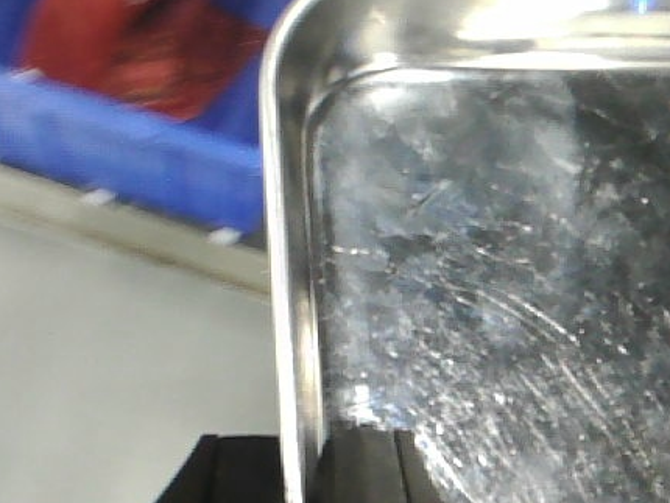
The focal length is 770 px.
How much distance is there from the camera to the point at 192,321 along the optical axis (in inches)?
41.54

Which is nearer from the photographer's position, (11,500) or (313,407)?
(313,407)

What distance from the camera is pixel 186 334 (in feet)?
3.427

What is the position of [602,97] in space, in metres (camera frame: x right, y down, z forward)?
(0.062, -0.036, 0.184)

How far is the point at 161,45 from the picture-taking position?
39.80 inches

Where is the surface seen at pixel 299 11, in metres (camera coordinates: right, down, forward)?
(-0.008, -0.054, 0.175)

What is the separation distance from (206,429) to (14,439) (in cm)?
27.8

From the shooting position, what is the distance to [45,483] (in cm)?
93.5

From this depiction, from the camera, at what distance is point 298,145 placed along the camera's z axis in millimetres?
163

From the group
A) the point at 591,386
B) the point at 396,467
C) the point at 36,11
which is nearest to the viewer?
the point at 396,467

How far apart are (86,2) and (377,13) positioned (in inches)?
33.83

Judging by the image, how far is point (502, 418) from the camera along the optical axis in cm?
14.5

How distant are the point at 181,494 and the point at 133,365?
3.108ft

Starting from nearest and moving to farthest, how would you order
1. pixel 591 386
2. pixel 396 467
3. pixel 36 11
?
1. pixel 396 467
2. pixel 591 386
3. pixel 36 11

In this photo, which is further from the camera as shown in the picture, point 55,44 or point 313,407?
point 55,44

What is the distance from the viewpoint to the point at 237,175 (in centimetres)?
86.5

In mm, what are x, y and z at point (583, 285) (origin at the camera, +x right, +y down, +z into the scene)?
(47, 6, 148)

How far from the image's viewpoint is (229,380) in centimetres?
112.0

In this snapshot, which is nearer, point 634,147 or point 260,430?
point 634,147

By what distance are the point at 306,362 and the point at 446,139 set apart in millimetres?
51

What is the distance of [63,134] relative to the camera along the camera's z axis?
0.906 meters

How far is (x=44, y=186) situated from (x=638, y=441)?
105.3 centimetres
